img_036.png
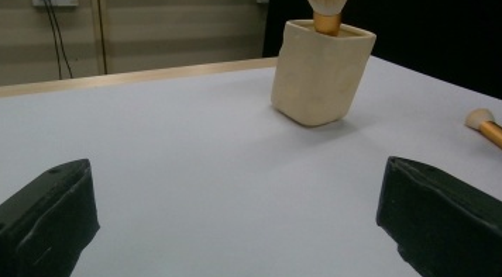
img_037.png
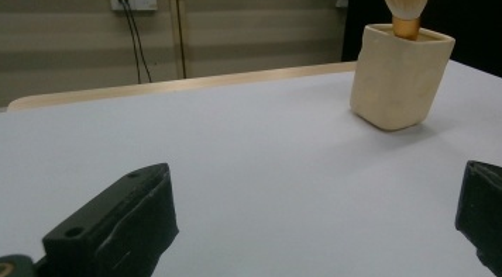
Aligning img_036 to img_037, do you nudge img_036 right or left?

right

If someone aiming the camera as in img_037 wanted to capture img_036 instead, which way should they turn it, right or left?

right

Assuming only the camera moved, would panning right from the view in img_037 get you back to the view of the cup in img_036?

yes

